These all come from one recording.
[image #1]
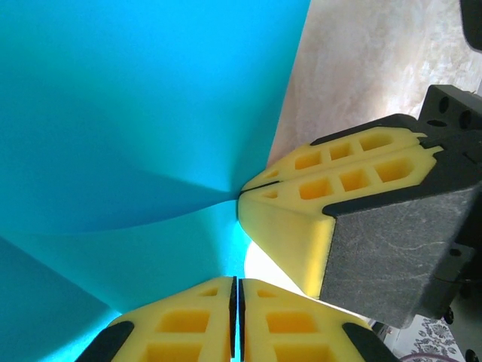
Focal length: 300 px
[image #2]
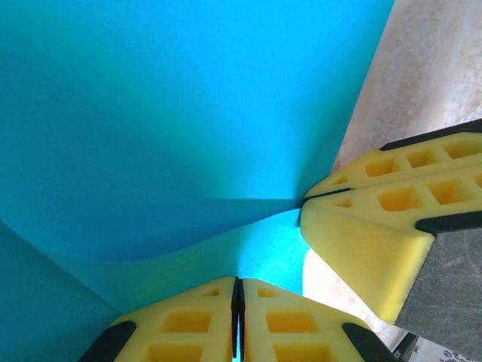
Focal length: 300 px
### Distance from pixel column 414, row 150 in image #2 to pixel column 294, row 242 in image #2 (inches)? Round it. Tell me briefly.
Straight line: 2 inches.

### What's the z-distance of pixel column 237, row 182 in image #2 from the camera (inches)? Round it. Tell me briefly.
The depth is 3 inches.

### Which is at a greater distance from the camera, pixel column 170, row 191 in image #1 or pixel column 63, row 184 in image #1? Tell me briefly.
Probably pixel column 170, row 191 in image #1.

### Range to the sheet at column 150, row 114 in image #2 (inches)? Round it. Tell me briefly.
The sheet at column 150, row 114 in image #2 sits about 2 inches away.

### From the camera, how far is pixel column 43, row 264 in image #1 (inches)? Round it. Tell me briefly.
Close to 3 inches.

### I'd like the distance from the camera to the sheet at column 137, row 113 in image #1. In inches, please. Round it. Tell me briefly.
That's 3 inches.

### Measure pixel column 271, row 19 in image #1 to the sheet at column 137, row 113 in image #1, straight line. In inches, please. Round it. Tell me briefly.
They're about 2 inches apart.

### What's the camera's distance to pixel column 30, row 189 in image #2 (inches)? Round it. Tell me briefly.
Depth: 2 inches.

